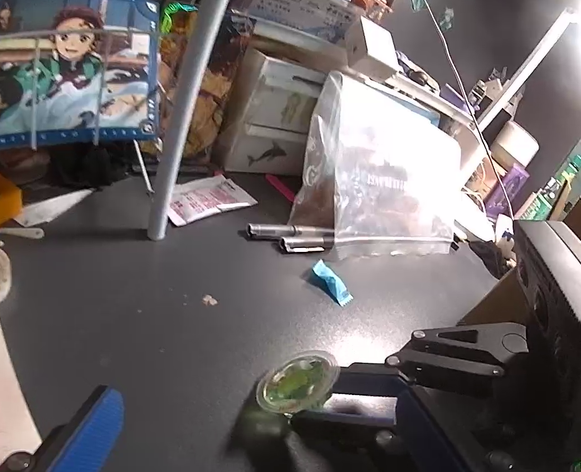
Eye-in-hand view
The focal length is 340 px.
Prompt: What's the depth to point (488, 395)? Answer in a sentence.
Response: Point (488, 395) lies at roughly 5.2 inches from the camera.

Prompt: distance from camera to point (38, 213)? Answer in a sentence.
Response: The scene depth at point (38, 213) is 8.0 inches.

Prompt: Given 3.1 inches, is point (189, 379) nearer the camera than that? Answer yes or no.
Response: No

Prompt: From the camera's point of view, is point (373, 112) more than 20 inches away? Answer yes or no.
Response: No

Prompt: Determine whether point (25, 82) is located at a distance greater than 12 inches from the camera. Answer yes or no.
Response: No

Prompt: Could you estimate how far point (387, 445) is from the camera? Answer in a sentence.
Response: The scene depth at point (387, 445) is 5.0 inches.

